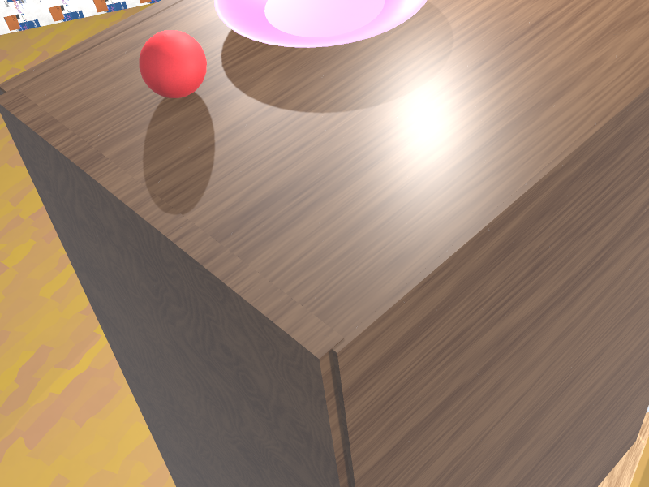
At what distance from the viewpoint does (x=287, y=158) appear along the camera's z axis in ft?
1.506

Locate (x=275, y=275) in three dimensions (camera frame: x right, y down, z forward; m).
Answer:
(-0.024, 0.016, 0.398)

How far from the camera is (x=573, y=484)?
0.893 meters

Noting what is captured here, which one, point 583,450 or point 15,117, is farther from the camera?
point 583,450

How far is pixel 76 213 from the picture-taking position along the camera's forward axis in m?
0.537

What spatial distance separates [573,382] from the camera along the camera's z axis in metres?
0.679

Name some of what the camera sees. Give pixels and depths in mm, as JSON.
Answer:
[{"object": "ball", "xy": [173, 64], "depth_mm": 480}]

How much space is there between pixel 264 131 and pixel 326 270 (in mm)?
120

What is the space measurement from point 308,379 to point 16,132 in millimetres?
281

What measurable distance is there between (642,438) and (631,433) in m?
0.067

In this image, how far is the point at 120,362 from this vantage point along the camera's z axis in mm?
728

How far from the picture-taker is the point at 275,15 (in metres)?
0.561

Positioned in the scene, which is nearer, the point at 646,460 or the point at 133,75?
the point at 133,75

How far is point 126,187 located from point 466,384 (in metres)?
0.236

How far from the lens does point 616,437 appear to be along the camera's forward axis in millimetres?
936

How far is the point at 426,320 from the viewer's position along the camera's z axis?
16.22 inches

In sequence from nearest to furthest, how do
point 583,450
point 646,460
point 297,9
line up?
point 297,9, point 583,450, point 646,460

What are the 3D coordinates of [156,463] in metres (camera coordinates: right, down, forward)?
(-0.431, 0.567, 2.081)
